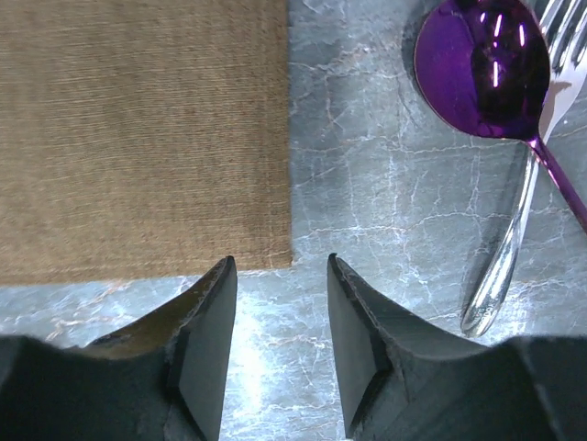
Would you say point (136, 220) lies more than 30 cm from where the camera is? nope
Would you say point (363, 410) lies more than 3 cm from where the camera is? yep
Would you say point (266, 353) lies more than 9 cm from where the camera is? yep
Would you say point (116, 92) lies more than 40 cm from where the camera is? nope
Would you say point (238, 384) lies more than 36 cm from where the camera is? nope
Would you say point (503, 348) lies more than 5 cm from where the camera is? nope
